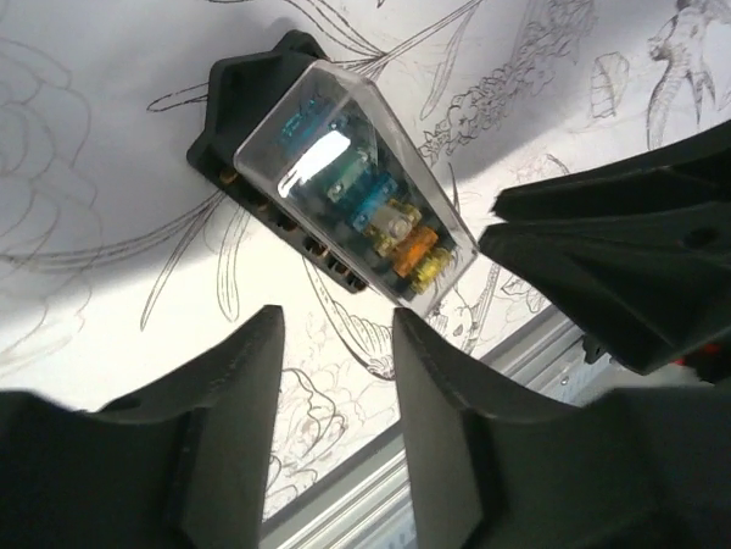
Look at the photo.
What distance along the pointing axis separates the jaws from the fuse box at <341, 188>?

2.0 centimetres

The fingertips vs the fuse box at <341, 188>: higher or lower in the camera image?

lower

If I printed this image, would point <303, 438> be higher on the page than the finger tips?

no

